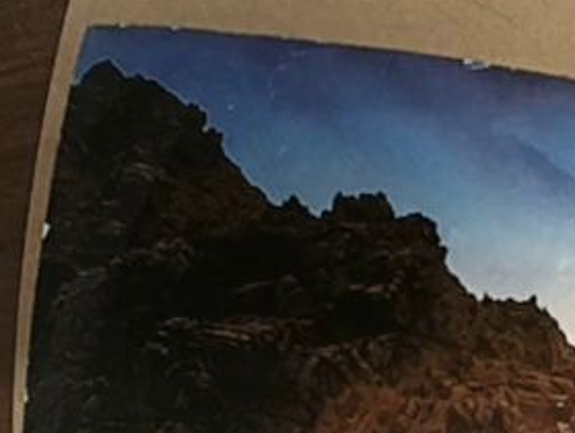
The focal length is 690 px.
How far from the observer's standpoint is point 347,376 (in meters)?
0.201

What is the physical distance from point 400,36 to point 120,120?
9.4cm

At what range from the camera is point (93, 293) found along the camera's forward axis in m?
0.210

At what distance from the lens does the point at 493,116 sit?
0.213 metres

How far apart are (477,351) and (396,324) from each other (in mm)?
26

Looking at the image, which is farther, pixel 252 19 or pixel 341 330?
pixel 252 19

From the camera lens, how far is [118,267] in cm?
21.1

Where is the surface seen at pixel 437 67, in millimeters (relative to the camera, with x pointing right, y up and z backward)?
(47, 49, -217)

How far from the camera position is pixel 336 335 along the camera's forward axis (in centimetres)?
20.3

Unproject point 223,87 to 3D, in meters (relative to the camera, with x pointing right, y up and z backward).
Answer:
(-0.021, 0.041, -0.220)

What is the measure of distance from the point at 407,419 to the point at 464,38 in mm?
123

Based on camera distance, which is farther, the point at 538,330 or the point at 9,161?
the point at 9,161

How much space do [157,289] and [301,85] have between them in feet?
0.252

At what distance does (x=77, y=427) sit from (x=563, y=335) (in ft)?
0.505

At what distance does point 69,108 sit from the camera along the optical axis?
22.2 centimetres

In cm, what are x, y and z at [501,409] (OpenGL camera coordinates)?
(6.4, -5.8, -19.6)

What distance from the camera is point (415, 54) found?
8.58 inches

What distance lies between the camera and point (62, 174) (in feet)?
0.715

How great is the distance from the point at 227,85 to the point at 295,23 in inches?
1.18

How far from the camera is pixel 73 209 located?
21.6 cm
